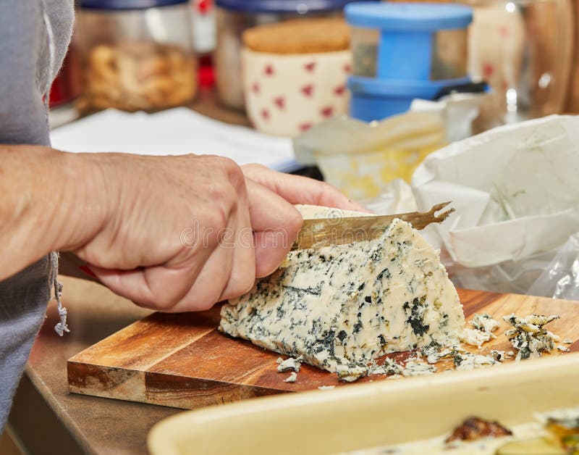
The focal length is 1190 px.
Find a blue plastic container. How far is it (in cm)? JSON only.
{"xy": [391, 95], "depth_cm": 102.9}
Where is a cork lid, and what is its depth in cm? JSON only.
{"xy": [299, 36], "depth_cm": 114.4}
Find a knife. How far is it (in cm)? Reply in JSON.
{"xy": [360, 227], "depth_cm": 77.6}
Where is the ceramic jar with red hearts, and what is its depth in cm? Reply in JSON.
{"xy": [295, 74], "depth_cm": 113.8}
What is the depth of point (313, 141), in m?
0.971
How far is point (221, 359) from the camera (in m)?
0.763
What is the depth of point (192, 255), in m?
0.707
